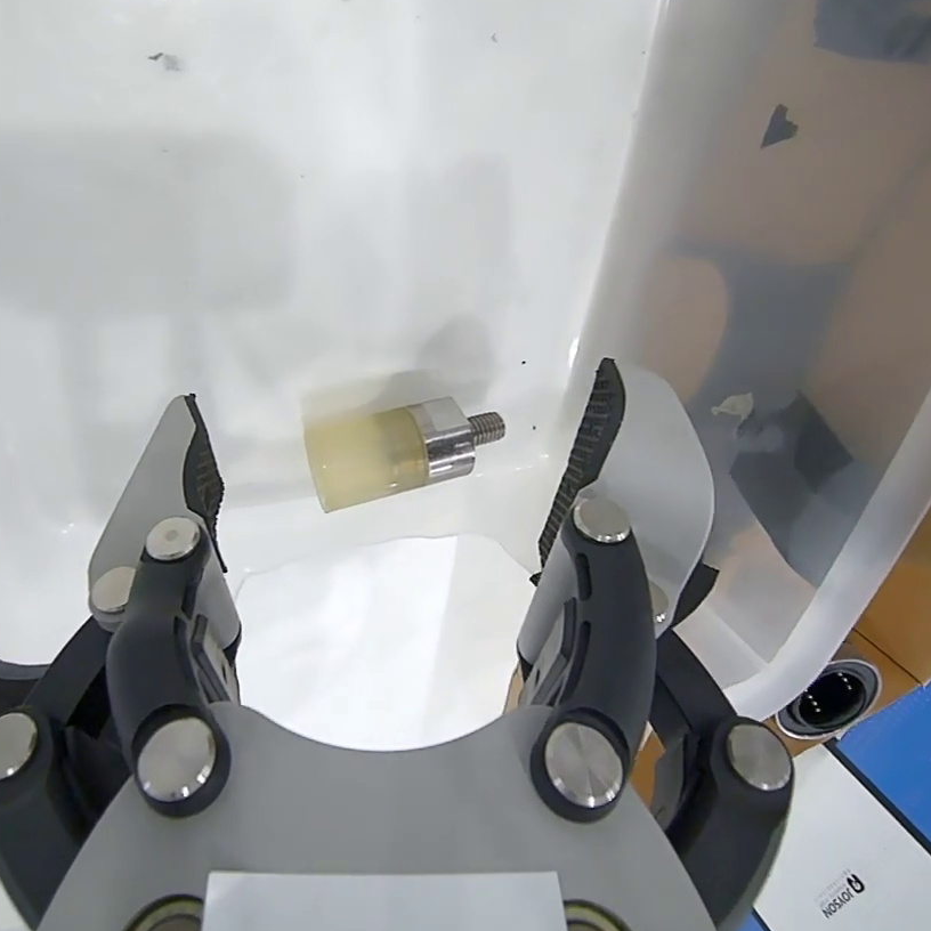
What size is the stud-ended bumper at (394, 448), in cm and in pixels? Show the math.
Actual size ≈ 6.1 cm
Edge pixels: (309, 468), (504, 423)
Size in the image = √((504 − 309)² + (468 − 423)²) = 200 px
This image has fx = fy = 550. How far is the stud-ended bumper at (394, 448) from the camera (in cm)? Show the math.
Depth = focal length × actual size / size in the image = 550 × 6.1 / 200 = 16.8 cm
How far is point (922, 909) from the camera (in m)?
2.43
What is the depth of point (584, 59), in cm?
14.0
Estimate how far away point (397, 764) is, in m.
0.06
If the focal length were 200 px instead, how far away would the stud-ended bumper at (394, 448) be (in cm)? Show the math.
Depth = focal length × actual size / size in the image = 200 × 6.1 / 200 = 6.1 cm
